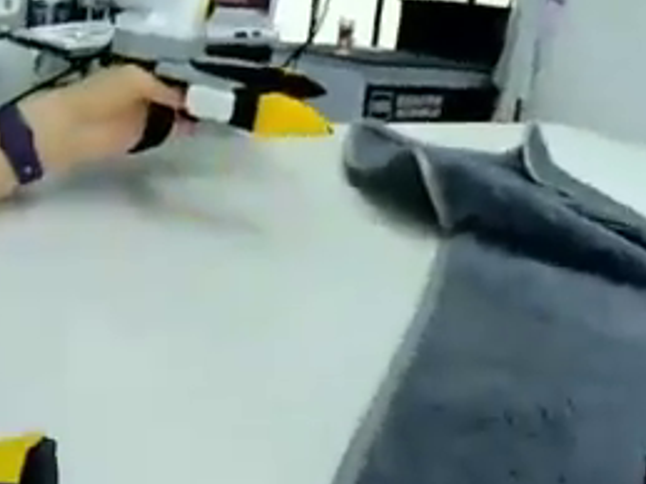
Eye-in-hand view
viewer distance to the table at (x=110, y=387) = 20.5 centimeters.
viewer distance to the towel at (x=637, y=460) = 17.5 centimeters.
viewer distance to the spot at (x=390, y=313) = 28.8 centimeters.
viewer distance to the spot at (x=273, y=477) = 17.3 centimeters.
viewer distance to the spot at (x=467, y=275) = 31.7 centimeters.
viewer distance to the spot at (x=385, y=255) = 35.8 centimeters.
